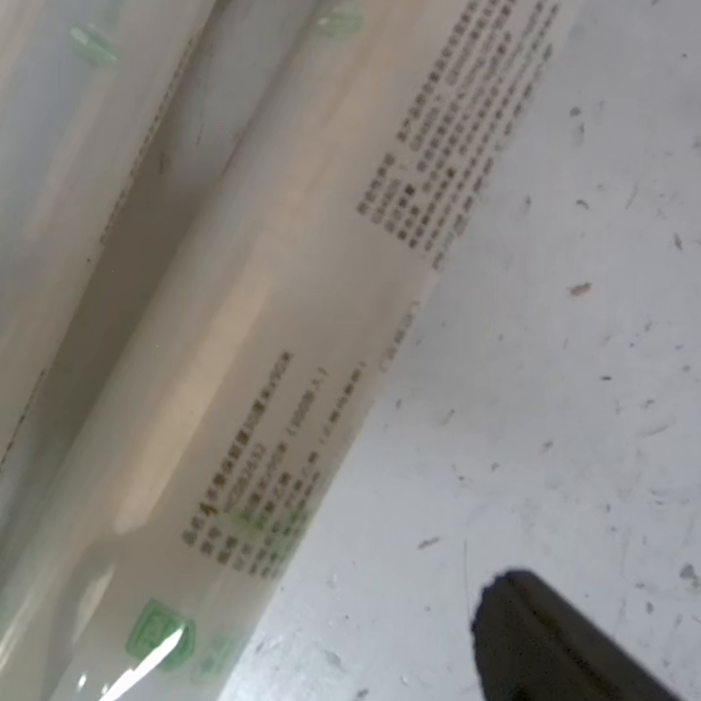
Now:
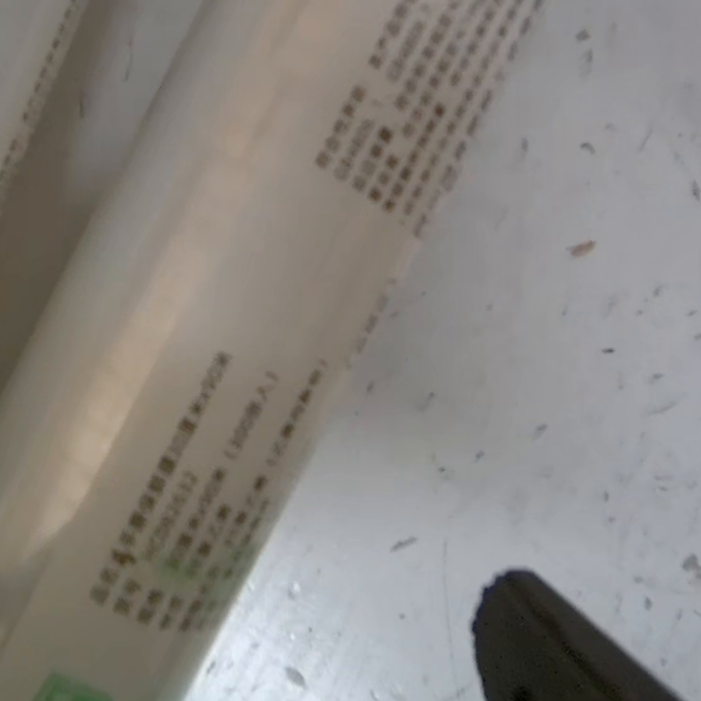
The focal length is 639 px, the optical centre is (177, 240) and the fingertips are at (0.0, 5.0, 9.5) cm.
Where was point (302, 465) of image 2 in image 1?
[346, 448]
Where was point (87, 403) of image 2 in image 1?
[180, 388]
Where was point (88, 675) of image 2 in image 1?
[178, 603]
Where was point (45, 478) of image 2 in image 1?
[147, 445]
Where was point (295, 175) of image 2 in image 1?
[340, 220]
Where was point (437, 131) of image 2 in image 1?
[449, 188]
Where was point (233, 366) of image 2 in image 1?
[293, 362]
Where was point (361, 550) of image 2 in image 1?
[392, 547]
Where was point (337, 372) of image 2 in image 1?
[373, 373]
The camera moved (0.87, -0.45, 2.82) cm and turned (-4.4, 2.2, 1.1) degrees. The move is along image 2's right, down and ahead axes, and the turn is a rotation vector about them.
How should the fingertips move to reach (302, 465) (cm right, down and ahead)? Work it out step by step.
Same point in image 1: (346, 448)
Lens distortion: small
With the camera's turn undone = (346, 448) rotated by (4.4, -2.2, -1.1) degrees = (320, 390)
Shift in y = 390 − 465 = -75 px
Pixels from centre = 390 − 240 = 150 px
Depth = (focal length × move down − pixels from centre × move ahead) ÷ shift = (639 × (-0.45) − 150 × 2.82) ÷ (-75) = (-287.55 − 423) ÷ (-75) = -710.55 ÷ (-75) = 9.5 cm
Right of the camera ≈ 1.8 cm
Down from the camera ≈ 3.1 cm
From the fingertips = (right, down, depth) − fingertips = (1.8, 3.1, 9.5) − (0.0, 5.0, 9.5) = (1.8, -1.9, 0.0) cm
Between the fingers? maybe
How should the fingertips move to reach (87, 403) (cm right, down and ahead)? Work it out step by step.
Same point in image 1: (180, 388)
Lens distortion: small
With the camera's turn undone = (180, 388) rotated by (4.4, -2.2, -1.1) degrees = (158, 337)
Shift in x = 158 − 87 = 71 px
Pixels from centre = 158 − 177 = -19 px
Depth = (focal length × move right − pixels from centre × move ahead) ÷ shift = (639 × 0.87 − (-19) × 2.82) ÷ 71 = (555.93 − (-53.58)) ÷ 71 = 609.51 ÷ 71 = 8.6 cm
Right of the camera = (x − centre x) × depth ÷ focal length = (87 − 177) × 8.6 ÷ 639 = -1.2 cm
Down from the camera = (y − centre y) × depth ÷ focal length = (403 − 240) × 8.6 ÷ 639 = 2.2 cm
From the fingertips = (right, down, depth) − fingertips = (-1.2, 2.2, 8.6) − (0.0, 5.0, 9.5) = (-1.2, -2.8, -0.9) cm
Between the fingers? no
